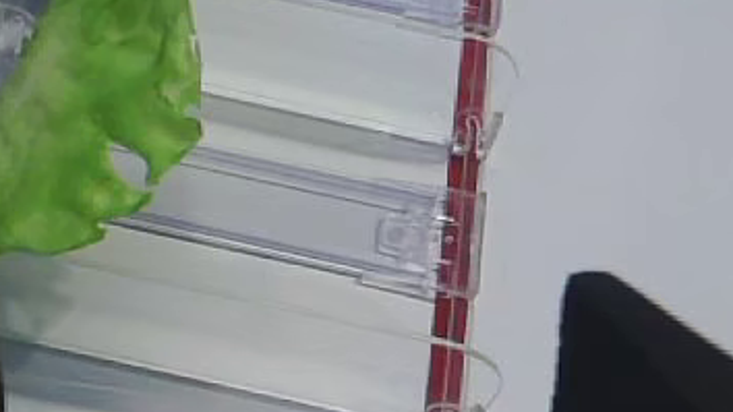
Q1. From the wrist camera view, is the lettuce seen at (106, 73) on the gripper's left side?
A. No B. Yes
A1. B

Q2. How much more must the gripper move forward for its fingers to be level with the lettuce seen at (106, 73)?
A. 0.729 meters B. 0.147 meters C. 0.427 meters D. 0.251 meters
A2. B

